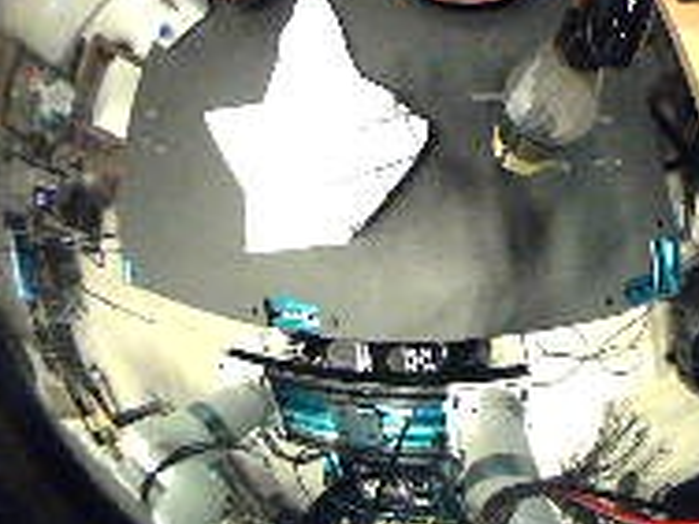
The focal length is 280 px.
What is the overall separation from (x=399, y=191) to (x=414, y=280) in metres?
0.119

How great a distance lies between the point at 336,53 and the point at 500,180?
31.5 centimetres

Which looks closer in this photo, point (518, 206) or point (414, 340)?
point (518, 206)

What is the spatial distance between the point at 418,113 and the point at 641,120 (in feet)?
1.115

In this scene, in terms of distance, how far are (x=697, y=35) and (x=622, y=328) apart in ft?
4.645

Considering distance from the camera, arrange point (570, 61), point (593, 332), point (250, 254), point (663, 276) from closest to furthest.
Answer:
1. point (570, 61)
2. point (663, 276)
3. point (250, 254)
4. point (593, 332)

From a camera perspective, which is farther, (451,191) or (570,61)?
(451,191)

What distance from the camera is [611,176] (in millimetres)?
242

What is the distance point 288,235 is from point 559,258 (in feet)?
1.202

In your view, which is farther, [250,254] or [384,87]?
[250,254]

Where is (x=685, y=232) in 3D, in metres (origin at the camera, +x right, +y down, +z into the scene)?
(1.581, 0.047, 0.726)

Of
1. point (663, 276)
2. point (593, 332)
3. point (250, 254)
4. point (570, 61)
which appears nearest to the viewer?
point (570, 61)

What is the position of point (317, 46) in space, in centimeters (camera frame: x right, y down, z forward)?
(-8.1, -32.0, 37.5)

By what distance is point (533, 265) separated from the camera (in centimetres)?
30.9

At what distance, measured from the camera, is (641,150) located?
0.214 m

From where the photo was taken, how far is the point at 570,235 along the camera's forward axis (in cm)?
28.2

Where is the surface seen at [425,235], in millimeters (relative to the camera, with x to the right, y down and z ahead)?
(96, -31, 361)

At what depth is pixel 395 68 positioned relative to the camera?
349 millimetres

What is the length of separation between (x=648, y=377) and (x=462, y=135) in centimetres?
176.6

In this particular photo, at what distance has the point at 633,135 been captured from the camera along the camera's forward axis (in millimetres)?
214

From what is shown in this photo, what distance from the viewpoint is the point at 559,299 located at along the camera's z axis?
0.302m

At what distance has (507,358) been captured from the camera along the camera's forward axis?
123.1 cm

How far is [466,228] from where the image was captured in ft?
1.105
